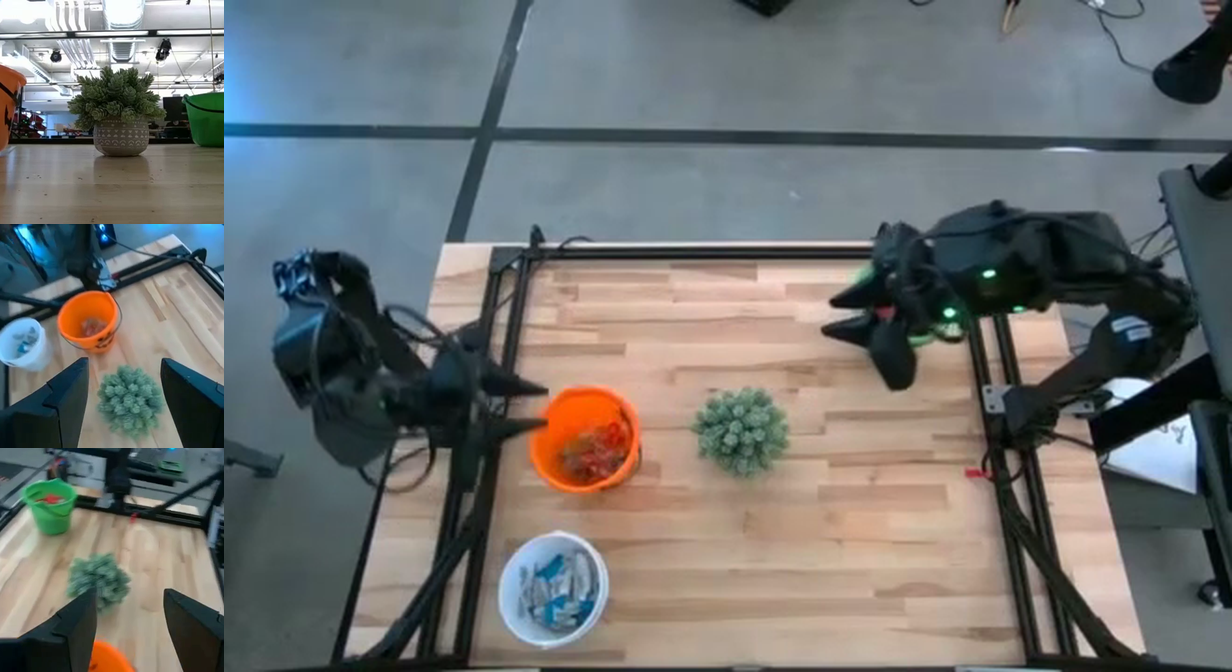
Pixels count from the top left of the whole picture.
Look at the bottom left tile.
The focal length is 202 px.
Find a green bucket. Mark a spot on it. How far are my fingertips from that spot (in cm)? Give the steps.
Where the fingertips would meet: at (131, 597), depth: about 11.0 cm
Green bucket: at (50, 505), depth: about 57.4 cm
Ahead = object depth - fingertip depth = 57.4 - 11.0 = 46.4 cm
Right of the fingertips: about -18.8 cm
Down from the fingertips: about -18.0 cm
Distance = sqrt(ahead^2 + right^2 + down^2) = sqrt(46.4^2 + (-18.8)^2 + (-18.0)^2) = 53.2 cm
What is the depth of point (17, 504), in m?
0.773
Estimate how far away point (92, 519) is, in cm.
78.3
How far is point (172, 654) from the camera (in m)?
0.446
